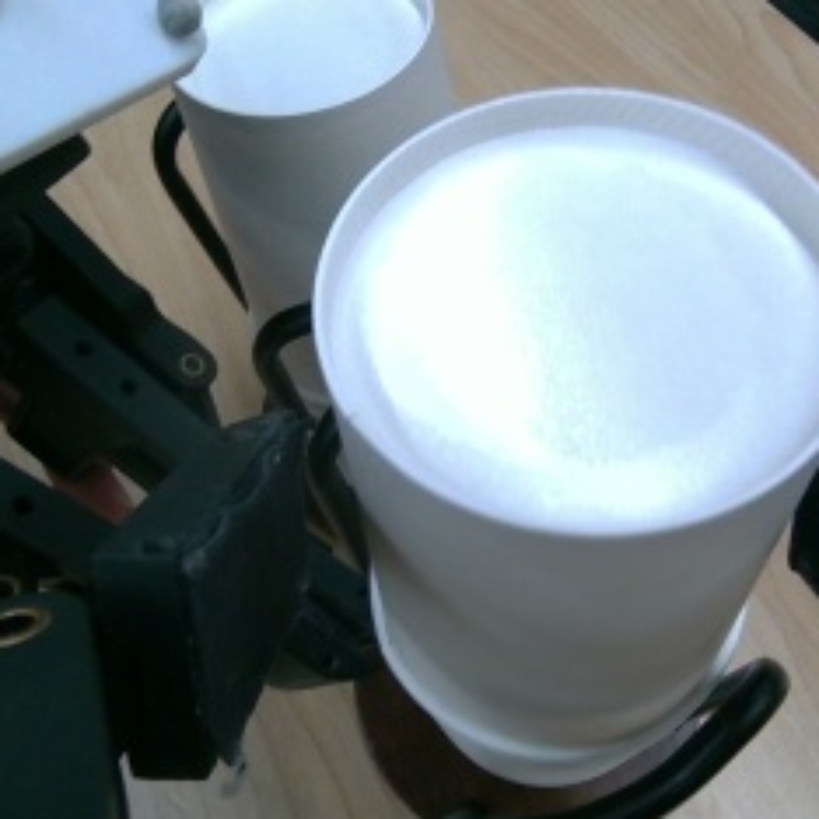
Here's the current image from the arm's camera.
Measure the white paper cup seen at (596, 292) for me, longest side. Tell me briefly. About 0.109 meters.
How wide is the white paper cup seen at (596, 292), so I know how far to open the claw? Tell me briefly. About 0.060 meters.
